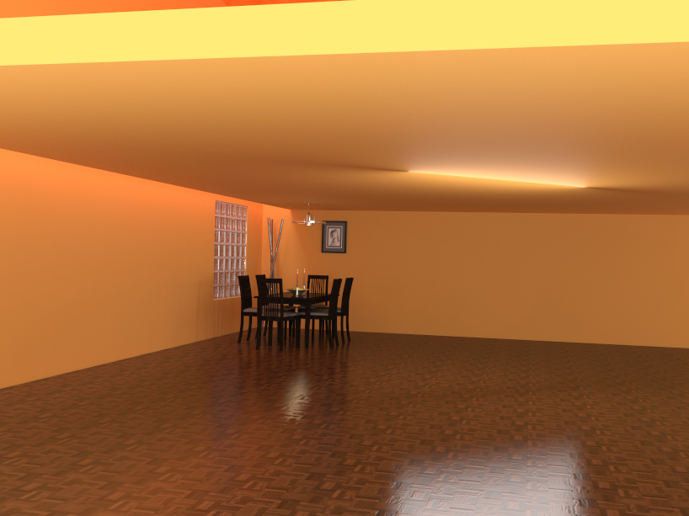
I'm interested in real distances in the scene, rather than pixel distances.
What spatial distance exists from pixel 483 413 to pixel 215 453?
2.03 meters

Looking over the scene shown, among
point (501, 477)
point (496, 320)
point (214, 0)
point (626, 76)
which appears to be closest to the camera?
point (626, 76)

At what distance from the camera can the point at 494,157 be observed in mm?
4717

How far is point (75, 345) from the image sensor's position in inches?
258

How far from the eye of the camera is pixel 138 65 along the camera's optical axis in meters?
2.64

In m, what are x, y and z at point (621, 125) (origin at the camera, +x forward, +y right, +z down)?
(3.49, 1.30, -0.62)

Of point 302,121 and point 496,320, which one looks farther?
point 496,320

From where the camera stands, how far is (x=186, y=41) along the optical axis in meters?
2.54

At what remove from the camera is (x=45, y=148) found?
493 cm

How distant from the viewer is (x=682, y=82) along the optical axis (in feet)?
8.60

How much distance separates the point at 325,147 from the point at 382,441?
1.77 m

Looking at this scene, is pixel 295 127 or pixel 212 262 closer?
pixel 295 127

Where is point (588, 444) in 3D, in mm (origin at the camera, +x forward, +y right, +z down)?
(4324, 1430, 1096)

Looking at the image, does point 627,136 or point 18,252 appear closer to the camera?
point 627,136

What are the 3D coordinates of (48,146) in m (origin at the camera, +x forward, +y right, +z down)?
(4.84, -1.89, -0.71)

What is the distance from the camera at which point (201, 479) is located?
350 cm

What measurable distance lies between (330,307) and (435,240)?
239cm

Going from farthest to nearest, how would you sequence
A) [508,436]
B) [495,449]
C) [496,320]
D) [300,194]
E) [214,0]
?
[496,320], [214,0], [300,194], [508,436], [495,449]

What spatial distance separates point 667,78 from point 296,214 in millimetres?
8440

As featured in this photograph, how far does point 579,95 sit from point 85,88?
196cm

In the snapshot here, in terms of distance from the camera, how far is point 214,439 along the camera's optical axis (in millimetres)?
4251

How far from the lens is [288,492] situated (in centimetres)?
333

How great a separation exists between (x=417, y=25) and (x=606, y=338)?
8289mm
